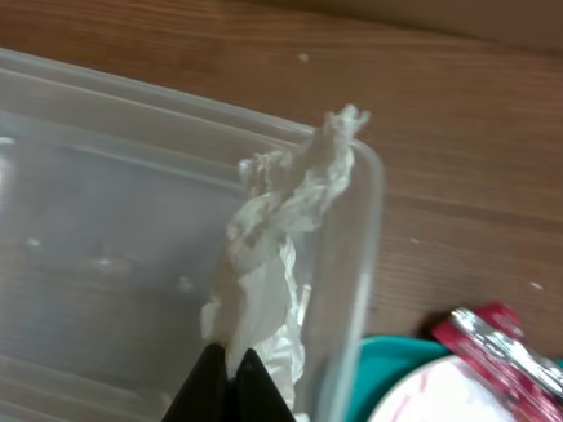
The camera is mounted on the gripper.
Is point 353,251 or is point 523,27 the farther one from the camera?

point 523,27

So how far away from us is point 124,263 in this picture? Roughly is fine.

about 12 in

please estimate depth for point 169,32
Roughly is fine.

about 15 in

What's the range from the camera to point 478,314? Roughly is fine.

about 12 in

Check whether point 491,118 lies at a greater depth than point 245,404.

yes

